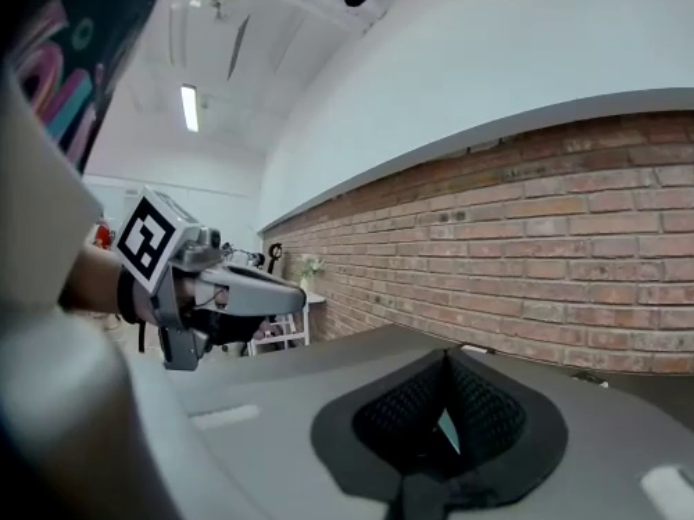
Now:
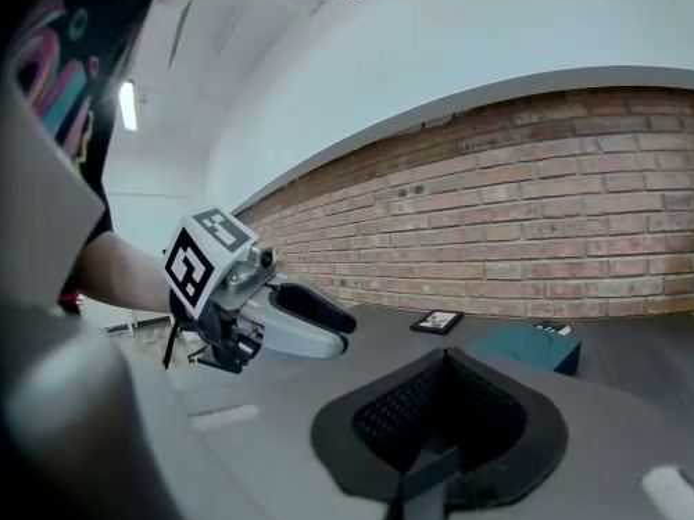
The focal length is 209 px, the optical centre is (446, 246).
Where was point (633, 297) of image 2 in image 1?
[681, 353]
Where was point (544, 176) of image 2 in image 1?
[596, 210]
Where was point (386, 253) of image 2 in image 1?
[423, 276]
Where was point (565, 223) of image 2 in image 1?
[616, 265]
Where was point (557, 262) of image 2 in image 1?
[603, 308]
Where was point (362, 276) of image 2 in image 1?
[397, 296]
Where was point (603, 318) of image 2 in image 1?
[645, 373]
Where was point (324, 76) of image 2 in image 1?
[373, 97]
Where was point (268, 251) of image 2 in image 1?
moved
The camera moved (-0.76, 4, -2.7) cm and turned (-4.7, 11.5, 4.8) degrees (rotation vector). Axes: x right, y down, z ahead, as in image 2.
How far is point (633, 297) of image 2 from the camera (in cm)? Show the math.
Same point in image 1: (681, 353)
Lens distortion: too large to triangulate
Depth by eye ≈ 46.2 cm
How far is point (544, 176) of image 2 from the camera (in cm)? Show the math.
Same point in image 1: (596, 210)
Lens distortion: too large to triangulate
Depth by eye ≈ 55.0 cm
